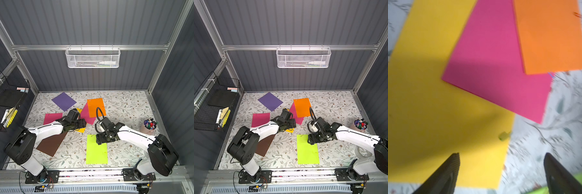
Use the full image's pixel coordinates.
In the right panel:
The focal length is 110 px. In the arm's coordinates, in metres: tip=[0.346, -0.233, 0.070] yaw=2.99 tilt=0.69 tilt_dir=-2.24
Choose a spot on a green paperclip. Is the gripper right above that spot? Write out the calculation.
Green paperclip: pixel (503, 135)
Where the gripper would land: (487, 144)
Offset right in the picture ≈ 0.023 m
Offset up in the picture ≈ 0.008 m
Picture right, in the arm's axes = (cos(yaw), sin(yaw)) = (cos(2.99), sin(2.99)) = (-0.989, 0.151)
Picture up, in the arm's axes = (-sin(yaw), cos(yaw)) = (-0.151, -0.989)
Move = offset right × picture right + offset up × picture up = 0.023 × (-0.989, 0.151) + 0.008 × (-0.151, -0.989) = (-0.024, -0.004) m
Goal = tip + move = (0.346, -0.233) + (-0.024, -0.004) = (0.322, -0.237) m
Distance to move = √((-0.024)² + (-0.004)²) = 0.024 m
Lined up (within 0.02 m)? 0.024 ≥ 0.02, so no
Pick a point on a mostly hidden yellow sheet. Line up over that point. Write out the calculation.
Mostly hidden yellow sheet: pixel (420, 109)
Where the gripper would land: (487, 144)
Offset right in the picture ≈ -0.072 m
Offset up in the picture ≈ 0.041 m
Picture right, in the arm's axes = (cos(yaw), sin(yaw)) = (cos(2.99), sin(2.99)) = (-0.989, 0.151)
Picture up, in the arm's axes = (-sin(yaw), cos(yaw)) = (-0.151, -0.989)
Move = offset right × picture right + offset up × picture up = -0.072 × (-0.989, 0.151) + 0.041 × (-0.151, -0.989) = (0.065, -0.051) m
Goal = tip + move = (0.346, -0.233) + (0.065, -0.051) = (0.411, -0.284) m
Distance to move = √(0.065² + (-0.051)²) = 0.083 m
Lined up already (within 0.02 m)? 0.083 ≥ 0.02, so no
